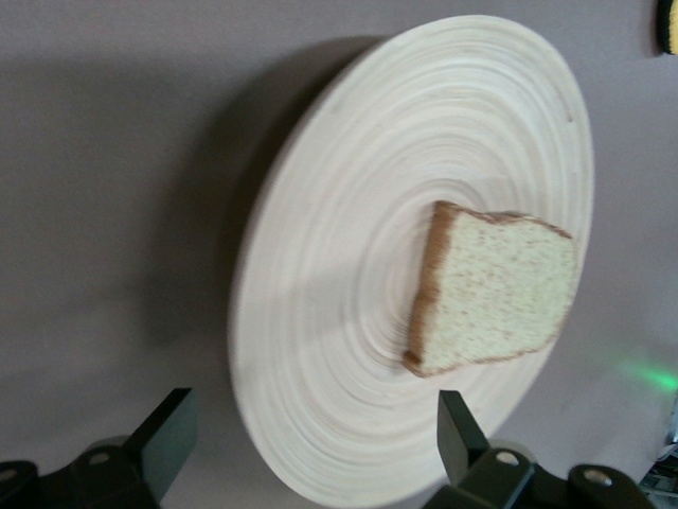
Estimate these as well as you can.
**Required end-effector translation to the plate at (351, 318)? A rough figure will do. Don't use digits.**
Right by two centimetres, then up by two centimetres, then forward by nine centimetres.

